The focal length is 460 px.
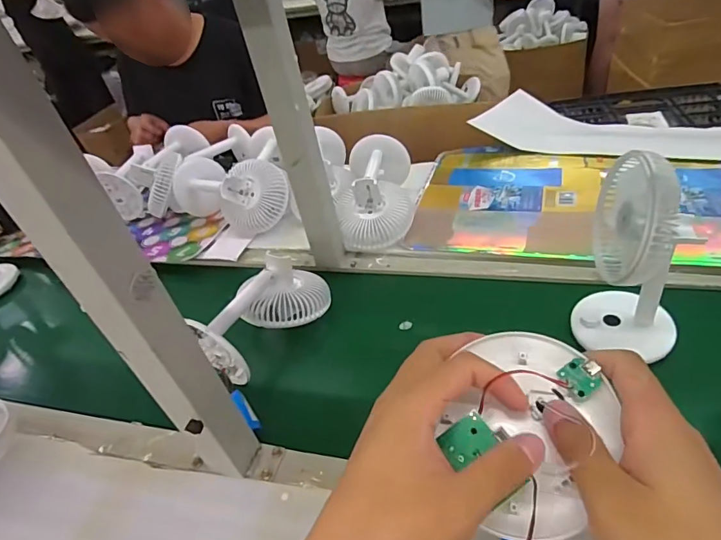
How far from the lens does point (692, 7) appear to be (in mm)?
1498

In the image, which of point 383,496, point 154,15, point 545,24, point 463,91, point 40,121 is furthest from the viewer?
point 545,24

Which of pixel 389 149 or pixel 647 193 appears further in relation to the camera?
pixel 389 149

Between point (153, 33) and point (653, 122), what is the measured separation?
1.275 m

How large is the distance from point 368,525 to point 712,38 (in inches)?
79.44

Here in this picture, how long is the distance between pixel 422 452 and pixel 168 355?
0.246 meters

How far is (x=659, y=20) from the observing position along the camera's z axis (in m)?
1.576

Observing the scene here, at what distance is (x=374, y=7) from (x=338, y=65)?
14.88 inches

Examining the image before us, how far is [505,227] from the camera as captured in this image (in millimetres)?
727

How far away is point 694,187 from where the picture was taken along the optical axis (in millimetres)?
724

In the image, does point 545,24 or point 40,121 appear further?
point 545,24

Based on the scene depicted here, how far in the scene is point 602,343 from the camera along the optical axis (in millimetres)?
536

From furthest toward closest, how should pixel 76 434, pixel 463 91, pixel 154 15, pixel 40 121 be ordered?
pixel 463 91
pixel 154 15
pixel 76 434
pixel 40 121

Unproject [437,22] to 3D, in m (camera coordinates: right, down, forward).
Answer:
(0.294, -0.936, 1.739)

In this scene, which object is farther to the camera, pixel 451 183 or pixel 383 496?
pixel 451 183

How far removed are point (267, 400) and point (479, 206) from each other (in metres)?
0.464

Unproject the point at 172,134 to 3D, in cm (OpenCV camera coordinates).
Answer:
(-40.1, -29.0, 101.4)

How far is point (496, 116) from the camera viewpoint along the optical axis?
1002 millimetres

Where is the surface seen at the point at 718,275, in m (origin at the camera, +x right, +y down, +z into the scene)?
(0.472, 0.007, 0.590)

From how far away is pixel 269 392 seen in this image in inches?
27.29

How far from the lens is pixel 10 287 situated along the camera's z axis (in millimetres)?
903

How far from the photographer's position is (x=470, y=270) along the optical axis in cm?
68.3

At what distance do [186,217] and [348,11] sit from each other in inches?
71.90
